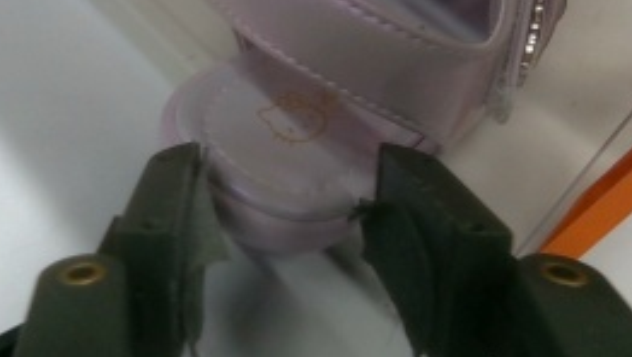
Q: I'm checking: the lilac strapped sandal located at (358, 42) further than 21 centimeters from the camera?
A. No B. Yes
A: A
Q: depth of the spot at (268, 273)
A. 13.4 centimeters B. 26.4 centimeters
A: A
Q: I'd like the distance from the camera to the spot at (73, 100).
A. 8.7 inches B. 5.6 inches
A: B
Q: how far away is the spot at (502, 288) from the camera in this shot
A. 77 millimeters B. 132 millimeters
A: A
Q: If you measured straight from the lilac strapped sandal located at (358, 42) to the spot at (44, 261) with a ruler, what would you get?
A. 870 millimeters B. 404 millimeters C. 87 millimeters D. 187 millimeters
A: C
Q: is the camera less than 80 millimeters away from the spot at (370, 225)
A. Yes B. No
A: B
